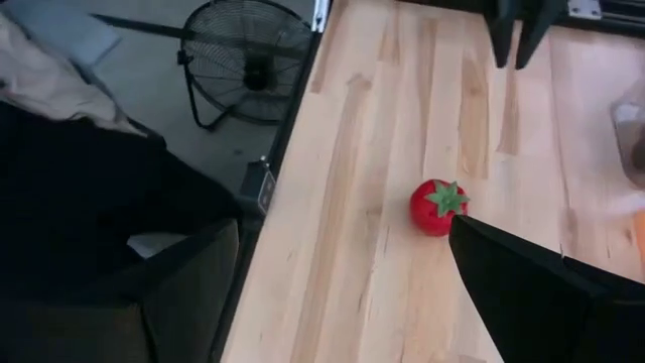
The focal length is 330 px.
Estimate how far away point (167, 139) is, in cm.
144.6
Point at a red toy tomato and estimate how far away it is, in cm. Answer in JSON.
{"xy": [437, 200], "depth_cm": 35.7}
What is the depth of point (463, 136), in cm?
46.3
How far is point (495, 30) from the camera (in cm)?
27.3
